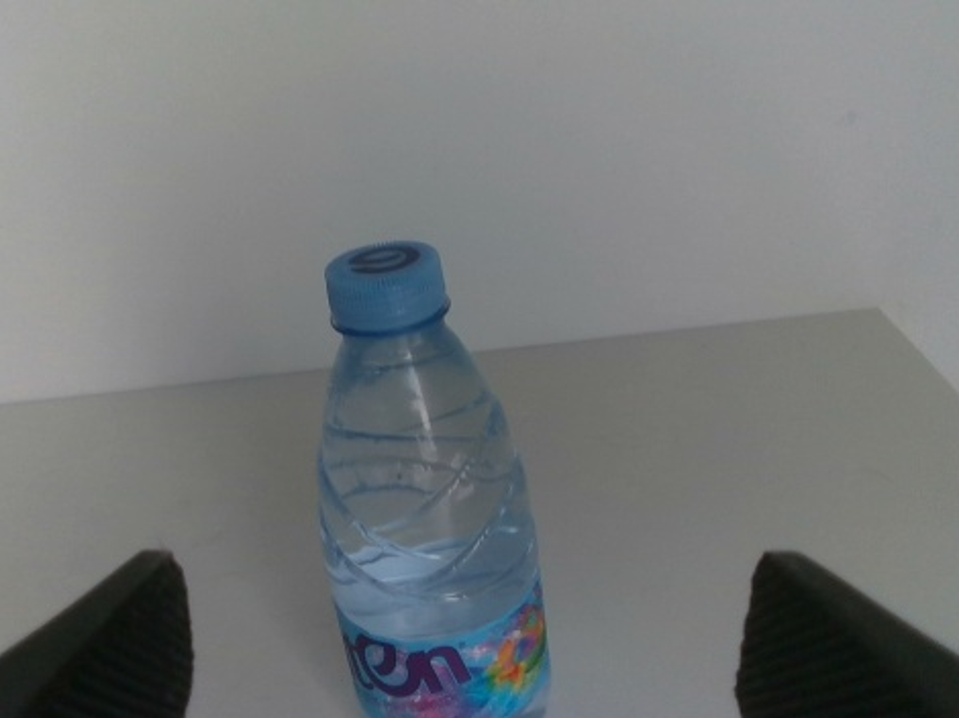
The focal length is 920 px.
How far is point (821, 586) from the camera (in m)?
0.103
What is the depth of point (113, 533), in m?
0.456
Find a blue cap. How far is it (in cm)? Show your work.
Location: (386, 286)
Opposite edges: (328, 298), (441, 278)
Size in the image = sqrt((441 - 328)**2 + (298 - 278)**2) = 115 px
Real size ~ 3.0 cm
Distance = focal length * real size / size in the image = 920 * 3.0 / 115 = 24.0 cm
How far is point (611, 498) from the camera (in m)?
0.424
